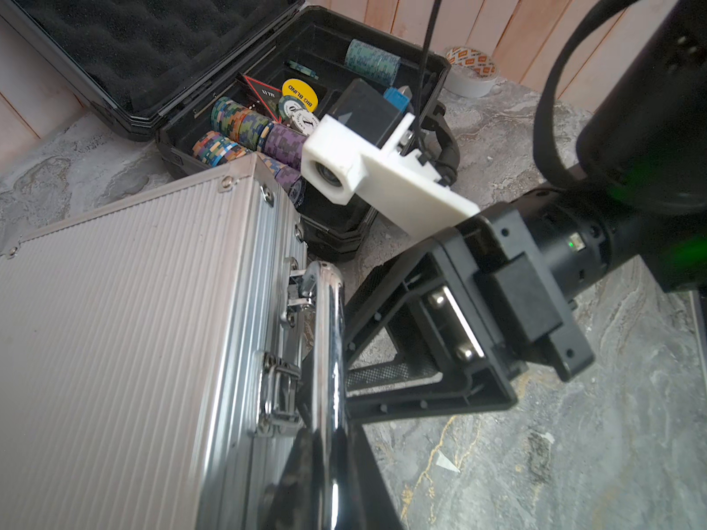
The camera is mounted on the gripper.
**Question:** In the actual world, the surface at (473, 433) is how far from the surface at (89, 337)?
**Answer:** 26.3cm

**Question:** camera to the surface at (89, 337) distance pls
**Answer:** 11.8cm

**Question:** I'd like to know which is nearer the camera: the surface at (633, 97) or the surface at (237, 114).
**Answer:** the surface at (633, 97)

